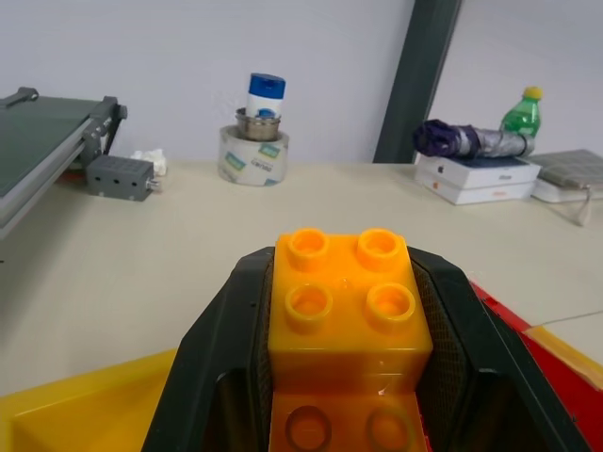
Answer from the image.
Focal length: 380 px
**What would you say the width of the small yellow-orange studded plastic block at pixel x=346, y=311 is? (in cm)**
3.0 cm

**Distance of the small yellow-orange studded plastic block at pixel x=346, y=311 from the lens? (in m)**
0.074 m

